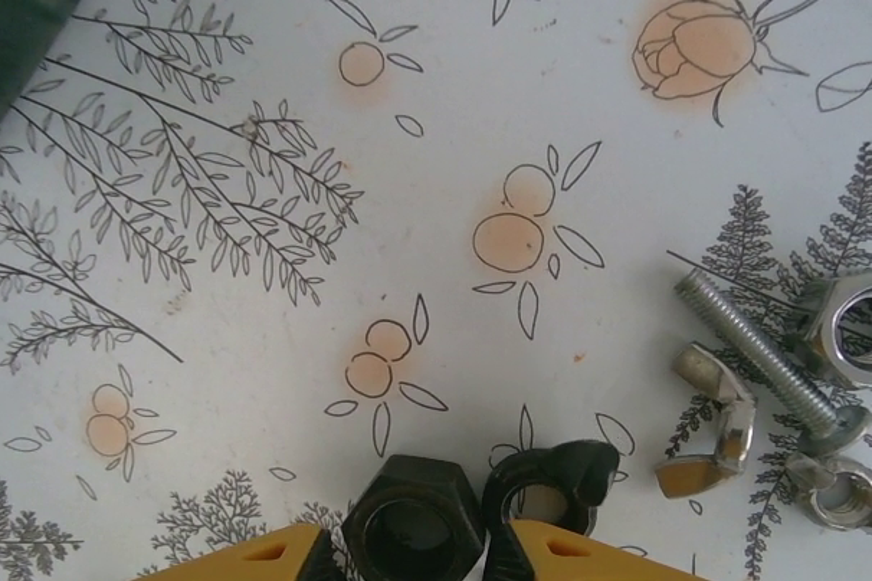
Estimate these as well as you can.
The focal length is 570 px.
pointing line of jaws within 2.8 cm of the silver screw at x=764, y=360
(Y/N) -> N
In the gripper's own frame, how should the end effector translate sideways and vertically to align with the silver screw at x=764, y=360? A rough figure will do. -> right by 6 cm and up by 3 cm
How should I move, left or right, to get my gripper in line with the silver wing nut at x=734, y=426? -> right
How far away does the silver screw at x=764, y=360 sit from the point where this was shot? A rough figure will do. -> roughly 9 cm
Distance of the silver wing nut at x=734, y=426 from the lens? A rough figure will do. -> roughly 9 cm
